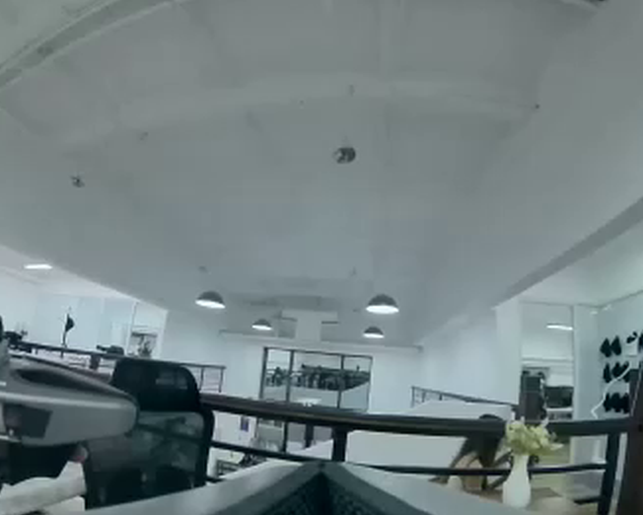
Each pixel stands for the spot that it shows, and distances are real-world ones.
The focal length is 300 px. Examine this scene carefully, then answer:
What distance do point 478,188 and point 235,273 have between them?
4.30 meters

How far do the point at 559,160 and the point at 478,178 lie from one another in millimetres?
1353

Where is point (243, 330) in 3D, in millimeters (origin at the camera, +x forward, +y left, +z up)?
(6519, 1801, -1632)

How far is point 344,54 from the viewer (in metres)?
2.33

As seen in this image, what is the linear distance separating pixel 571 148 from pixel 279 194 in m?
3.13

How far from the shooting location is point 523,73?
215.2 centimetres

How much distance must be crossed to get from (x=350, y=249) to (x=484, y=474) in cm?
403.3

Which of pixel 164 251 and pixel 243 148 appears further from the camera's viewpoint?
pixel 164 251

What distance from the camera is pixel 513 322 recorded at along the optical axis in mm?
3419

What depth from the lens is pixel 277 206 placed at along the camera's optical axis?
160.77 inches

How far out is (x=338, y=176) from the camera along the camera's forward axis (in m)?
3.58

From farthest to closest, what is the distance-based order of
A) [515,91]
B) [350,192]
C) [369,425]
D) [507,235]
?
[350,192]
[507,235]
[515,91]
[369,425]

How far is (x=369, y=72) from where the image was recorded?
2445 mm

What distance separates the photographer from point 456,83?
240.2 centimetres

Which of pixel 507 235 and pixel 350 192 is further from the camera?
pixel 350 192

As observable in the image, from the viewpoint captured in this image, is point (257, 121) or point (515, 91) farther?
point (257, 121)

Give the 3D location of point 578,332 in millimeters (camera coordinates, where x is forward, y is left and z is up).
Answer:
(3401, -3758, -919)

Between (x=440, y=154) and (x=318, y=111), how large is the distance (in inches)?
53.98

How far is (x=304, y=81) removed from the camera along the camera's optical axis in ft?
8.46

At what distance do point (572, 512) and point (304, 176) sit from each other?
3.69 metres

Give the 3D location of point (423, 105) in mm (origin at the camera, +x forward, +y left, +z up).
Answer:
(2652, -927, 1448)

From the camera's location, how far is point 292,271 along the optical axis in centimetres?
546.9

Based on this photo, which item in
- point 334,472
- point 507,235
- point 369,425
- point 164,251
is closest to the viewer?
point 334,472
